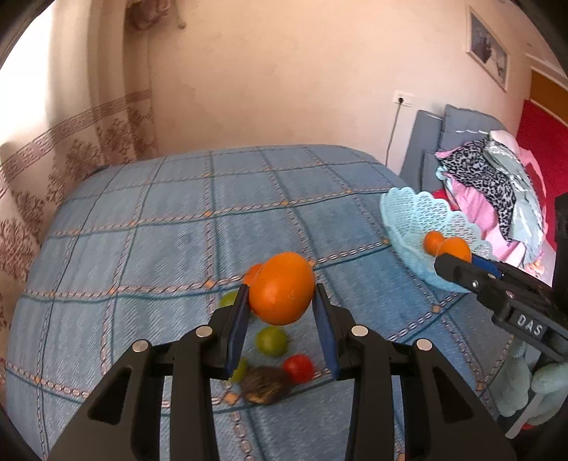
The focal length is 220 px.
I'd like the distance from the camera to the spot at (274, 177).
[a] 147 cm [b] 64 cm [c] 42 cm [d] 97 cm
[c] 42 cm
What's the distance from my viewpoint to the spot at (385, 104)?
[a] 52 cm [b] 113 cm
[b] 113 cm
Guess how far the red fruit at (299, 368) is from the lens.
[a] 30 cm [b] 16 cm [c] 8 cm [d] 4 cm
[b] 16 cm
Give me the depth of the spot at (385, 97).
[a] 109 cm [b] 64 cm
[a] 109 cm
